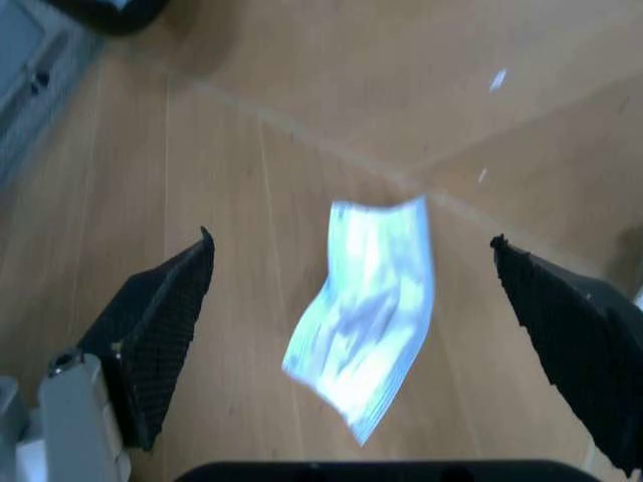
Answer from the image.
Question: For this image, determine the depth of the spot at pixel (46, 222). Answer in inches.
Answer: I'd say 19.4 in.

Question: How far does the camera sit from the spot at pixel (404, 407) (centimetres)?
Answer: Depth: 27.3 cm.

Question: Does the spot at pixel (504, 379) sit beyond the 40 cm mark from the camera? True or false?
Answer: false

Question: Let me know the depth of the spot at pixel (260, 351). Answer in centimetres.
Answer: The spot at pixel (260, 351) sits about 32.7 cm away.

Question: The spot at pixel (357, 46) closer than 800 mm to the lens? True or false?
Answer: true

